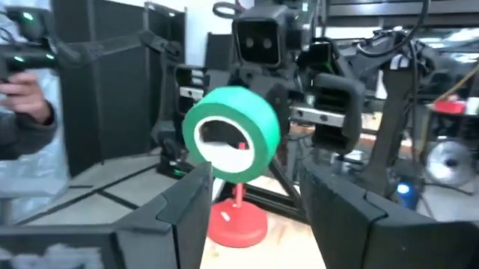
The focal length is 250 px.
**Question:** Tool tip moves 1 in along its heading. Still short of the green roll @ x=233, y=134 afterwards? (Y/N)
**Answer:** Y

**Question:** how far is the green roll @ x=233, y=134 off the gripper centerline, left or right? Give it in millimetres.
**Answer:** Left by 15 mm

